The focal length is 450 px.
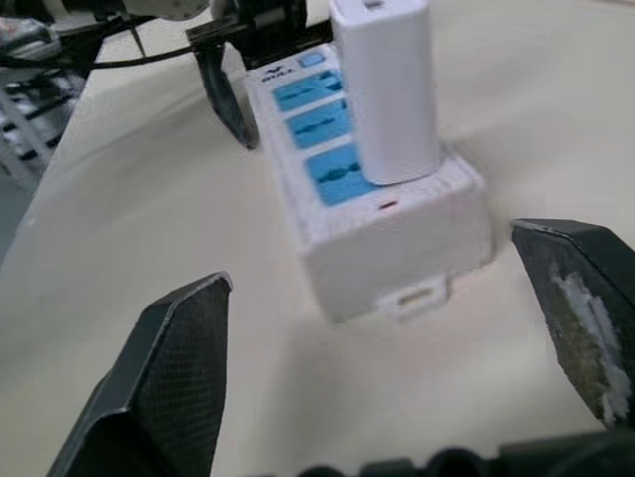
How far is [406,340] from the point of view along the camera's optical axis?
0.402 ft

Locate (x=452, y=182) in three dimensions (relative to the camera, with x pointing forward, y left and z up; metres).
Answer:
(0.120, -0.036, 0.015)

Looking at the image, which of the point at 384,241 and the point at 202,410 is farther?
the point at 384,241

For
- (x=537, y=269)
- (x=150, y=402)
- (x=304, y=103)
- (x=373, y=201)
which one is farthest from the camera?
(x=304, y=103)

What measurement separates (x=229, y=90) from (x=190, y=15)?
3.64 inches

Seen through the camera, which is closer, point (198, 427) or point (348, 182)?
point (198, 427)

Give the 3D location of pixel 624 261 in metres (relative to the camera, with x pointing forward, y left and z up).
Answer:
(0.066, -0.046, -0.004)

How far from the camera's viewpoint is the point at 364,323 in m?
0.131

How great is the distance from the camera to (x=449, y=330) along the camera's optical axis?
4.77 inches

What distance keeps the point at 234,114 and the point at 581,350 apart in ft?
0.717

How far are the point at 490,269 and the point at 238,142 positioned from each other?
0.169 metres

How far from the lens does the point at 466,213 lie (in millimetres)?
122

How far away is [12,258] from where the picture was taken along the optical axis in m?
0.241

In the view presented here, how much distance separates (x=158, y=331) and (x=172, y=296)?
0.048 feet

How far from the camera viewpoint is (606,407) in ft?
0.223

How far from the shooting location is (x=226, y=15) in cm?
25.9

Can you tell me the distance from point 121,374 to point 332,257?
68 mm

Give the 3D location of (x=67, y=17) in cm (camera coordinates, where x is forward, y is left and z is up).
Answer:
(29.2, 16.3, 14.4)

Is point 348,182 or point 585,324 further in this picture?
point 348,182

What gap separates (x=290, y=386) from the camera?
0.394 feet

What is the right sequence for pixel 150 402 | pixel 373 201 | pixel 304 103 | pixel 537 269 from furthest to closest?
pixel 304 103 → pixel 373 201 → pixel 537 269 → pixel 150 402

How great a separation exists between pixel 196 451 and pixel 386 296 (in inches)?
2.99

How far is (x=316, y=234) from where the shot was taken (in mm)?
119
